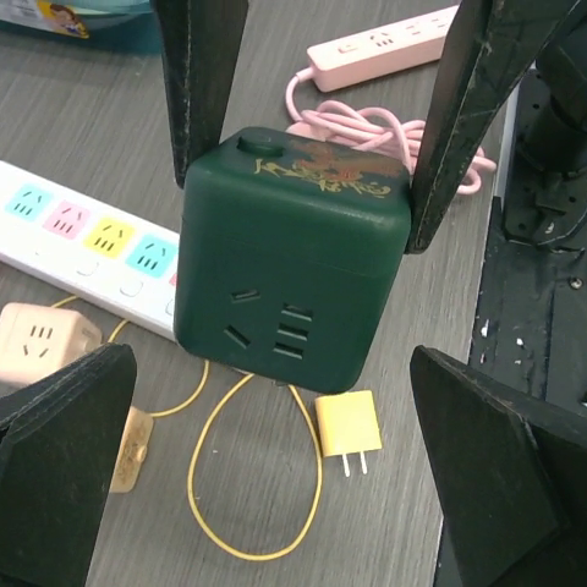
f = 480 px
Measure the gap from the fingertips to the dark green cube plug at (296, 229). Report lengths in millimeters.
50mm, roughly.
